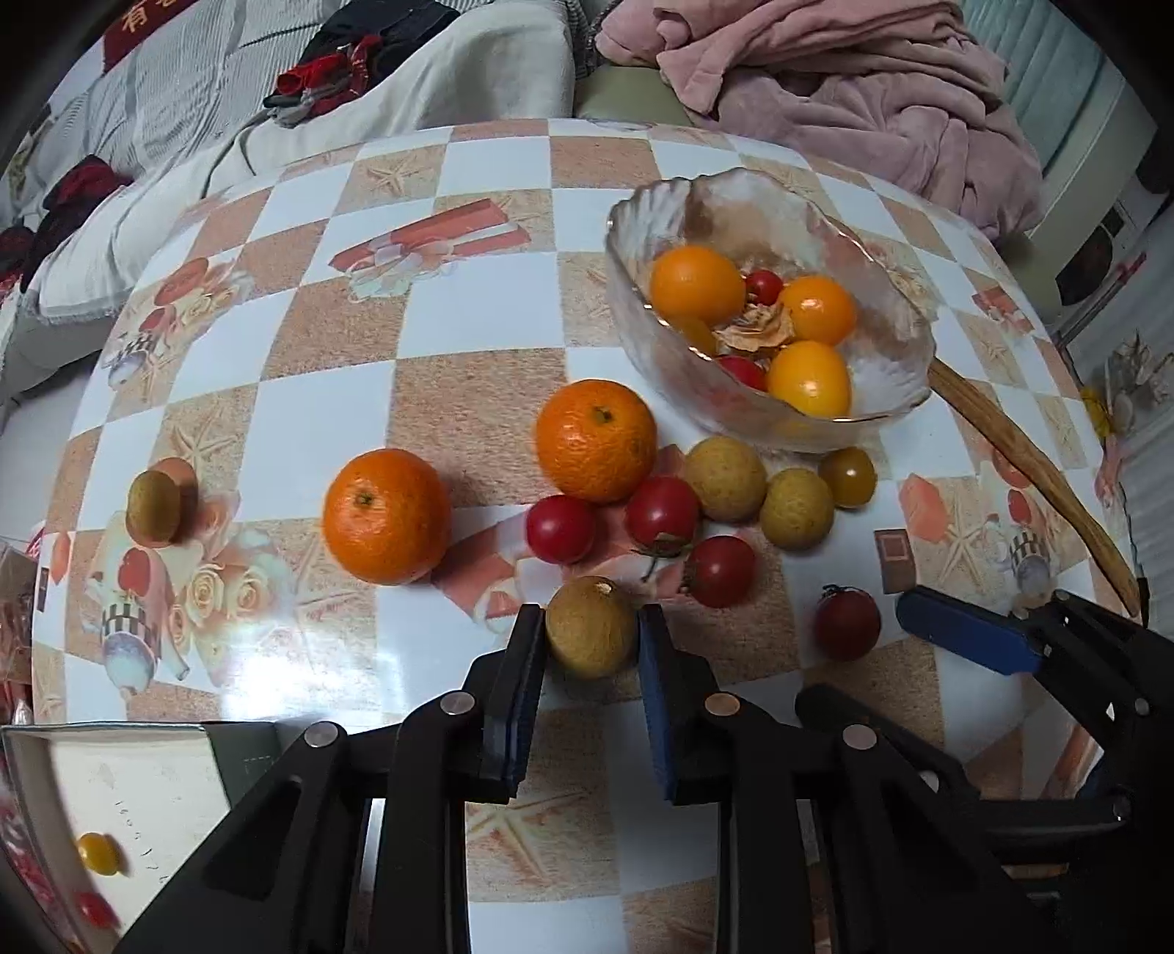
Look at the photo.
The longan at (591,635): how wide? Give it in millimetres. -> 23
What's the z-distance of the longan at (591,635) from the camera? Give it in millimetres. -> 107
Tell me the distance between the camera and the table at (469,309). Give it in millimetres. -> 172
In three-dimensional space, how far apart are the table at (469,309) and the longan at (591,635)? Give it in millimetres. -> 140
